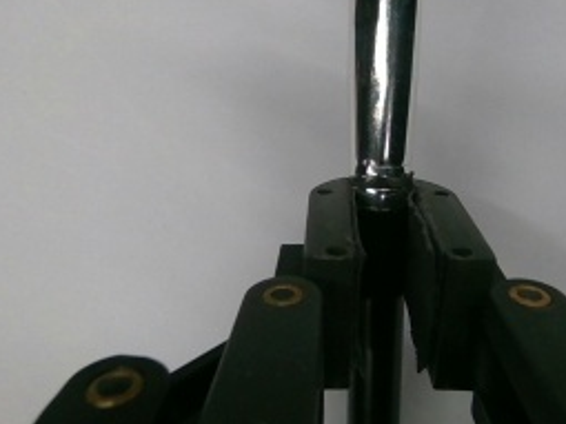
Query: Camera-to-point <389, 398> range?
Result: 9.1cm
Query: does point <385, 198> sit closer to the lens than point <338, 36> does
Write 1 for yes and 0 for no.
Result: 1
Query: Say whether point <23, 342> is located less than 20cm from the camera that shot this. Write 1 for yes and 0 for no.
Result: 1
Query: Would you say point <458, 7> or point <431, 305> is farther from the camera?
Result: Point <458, 7>
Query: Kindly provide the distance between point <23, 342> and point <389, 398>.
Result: 11.6cm
